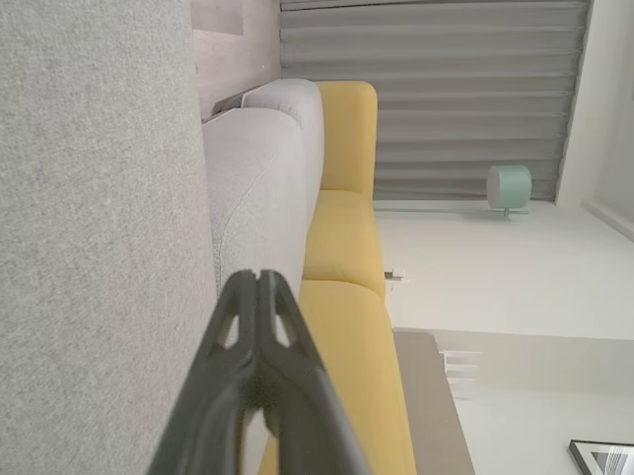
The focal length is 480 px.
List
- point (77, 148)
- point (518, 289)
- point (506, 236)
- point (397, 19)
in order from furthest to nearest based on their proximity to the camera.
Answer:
point (397, 19), point (506, 236), point (518, 289), point (77, 148)

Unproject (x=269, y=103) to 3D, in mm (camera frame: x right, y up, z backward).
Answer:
(-173, 483, -1736)

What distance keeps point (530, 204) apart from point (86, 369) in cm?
396.5

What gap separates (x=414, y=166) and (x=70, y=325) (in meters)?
3.742

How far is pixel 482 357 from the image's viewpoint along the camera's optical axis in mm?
2109

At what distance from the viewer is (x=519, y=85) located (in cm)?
357.0

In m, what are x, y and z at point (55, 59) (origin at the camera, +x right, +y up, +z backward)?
(-0.103, 0.071, -0.178)

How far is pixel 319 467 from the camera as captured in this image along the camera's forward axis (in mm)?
63

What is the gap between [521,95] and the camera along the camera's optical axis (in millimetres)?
3594

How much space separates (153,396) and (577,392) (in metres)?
2.302

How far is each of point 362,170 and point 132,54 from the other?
105.55 inches

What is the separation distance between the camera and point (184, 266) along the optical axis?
0.332 meters

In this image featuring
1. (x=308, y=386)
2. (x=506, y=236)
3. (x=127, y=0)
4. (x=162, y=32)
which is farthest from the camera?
(x=506, y=236)

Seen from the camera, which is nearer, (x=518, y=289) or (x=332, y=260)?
(x=332, y=260)

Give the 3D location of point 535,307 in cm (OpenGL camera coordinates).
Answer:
(97.8, -31.9, -229.7)

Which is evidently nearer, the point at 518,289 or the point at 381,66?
the point at 518,289

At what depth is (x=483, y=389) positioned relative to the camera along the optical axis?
7.089ft

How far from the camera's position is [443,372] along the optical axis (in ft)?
6.001

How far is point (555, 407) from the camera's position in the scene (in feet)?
6.792

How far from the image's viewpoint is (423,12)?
134.84 inches

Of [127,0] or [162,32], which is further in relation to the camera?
[162,32]

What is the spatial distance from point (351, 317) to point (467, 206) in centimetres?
244.4

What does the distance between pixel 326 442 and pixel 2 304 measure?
13.7 centimetres
